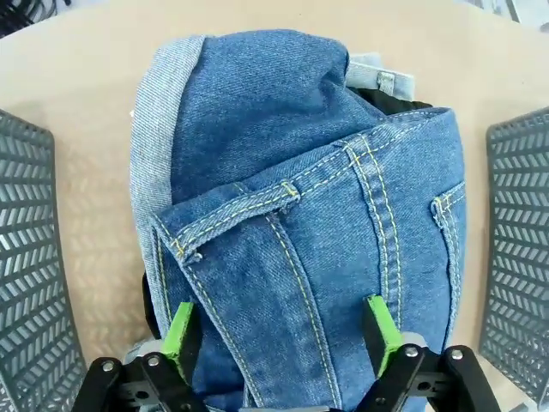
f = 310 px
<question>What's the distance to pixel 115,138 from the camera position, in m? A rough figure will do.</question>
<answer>That's 0.24 meters.</answer>
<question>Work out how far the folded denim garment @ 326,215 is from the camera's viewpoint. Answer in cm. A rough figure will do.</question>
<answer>Maybe 13 centimeters.</answer>
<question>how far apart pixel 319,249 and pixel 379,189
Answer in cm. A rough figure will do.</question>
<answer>Roughly 4 centimeters in a straight line.</answer>
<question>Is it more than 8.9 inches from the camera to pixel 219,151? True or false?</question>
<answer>False.</answer>
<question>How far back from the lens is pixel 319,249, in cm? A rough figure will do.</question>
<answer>13 centimeters from the camera.</answer>
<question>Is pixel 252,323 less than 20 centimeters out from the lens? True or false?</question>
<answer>True.</answer>
